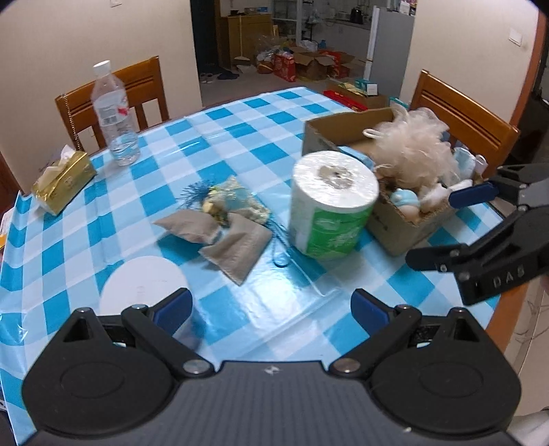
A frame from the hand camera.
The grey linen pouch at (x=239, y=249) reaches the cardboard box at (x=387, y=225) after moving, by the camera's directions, 19.1cm right, 3.1cm up and 0.3cm back.
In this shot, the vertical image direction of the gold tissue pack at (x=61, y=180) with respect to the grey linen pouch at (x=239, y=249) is up.
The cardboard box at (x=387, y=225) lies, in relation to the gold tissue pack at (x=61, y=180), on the right side of it in the image.
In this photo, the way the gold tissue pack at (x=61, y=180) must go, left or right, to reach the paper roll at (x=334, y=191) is right.
